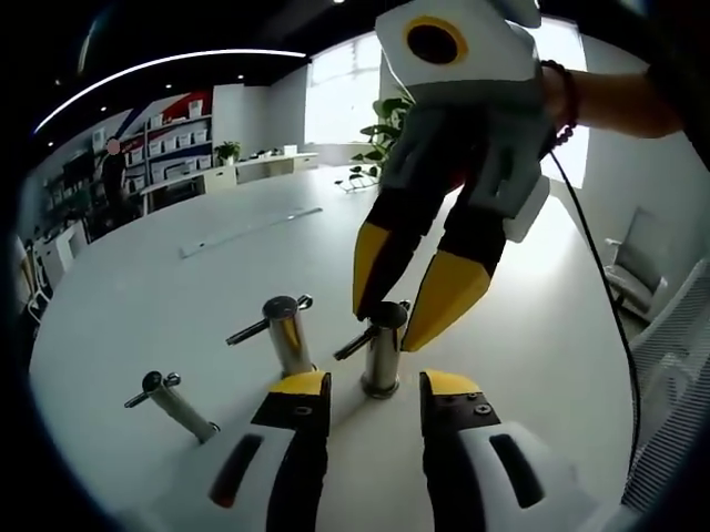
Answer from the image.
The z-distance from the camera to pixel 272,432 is 2.1 in.
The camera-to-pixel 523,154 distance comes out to 3.0 in.
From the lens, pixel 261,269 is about 10.4 in away.
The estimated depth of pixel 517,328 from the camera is 7.6 in.
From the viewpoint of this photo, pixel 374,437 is 4.4 in away.
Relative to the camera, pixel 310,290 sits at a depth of 9.3 in.
